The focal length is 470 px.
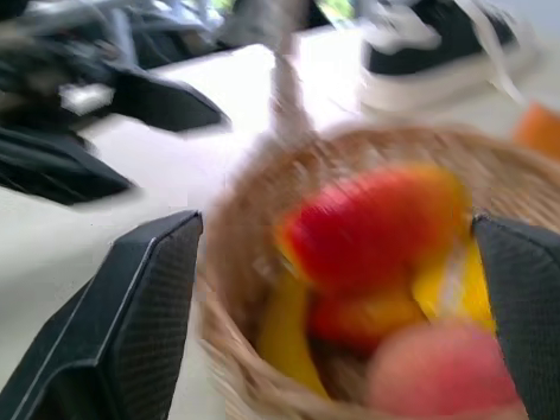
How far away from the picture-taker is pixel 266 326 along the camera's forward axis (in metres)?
0.24

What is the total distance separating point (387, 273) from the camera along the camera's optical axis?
0.770ft

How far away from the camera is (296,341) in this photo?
233 mm

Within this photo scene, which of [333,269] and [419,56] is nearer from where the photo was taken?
[333,269]

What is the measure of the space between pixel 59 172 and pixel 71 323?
5.14 inches

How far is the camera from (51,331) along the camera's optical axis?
6.2cm

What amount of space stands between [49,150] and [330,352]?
162 millimetres

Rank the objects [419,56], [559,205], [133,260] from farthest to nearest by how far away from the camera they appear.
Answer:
[419,56], [559,205], [133,260]

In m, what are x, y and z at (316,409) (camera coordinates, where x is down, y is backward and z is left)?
(0.057, -0.134, -0.010)

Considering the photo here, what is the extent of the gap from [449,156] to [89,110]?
200 millimetres

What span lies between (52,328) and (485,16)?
589 mm

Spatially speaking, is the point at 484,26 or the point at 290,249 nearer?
the point at 290,249

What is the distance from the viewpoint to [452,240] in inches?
9.64

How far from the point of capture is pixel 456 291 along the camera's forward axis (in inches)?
8.82

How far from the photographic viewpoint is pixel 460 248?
24.2 cm

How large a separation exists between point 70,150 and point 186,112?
0.08 meters

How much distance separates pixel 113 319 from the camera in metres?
0.06

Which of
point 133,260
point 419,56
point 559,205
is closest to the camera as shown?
point 133,260

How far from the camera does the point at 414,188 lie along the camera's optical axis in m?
0.23

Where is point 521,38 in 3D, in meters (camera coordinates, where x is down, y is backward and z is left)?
(-0.214, -0.568, -0.301)

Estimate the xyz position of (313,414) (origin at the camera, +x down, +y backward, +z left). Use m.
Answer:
(0.059, -0.134, -0.010)

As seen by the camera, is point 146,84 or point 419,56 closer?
point 146,84
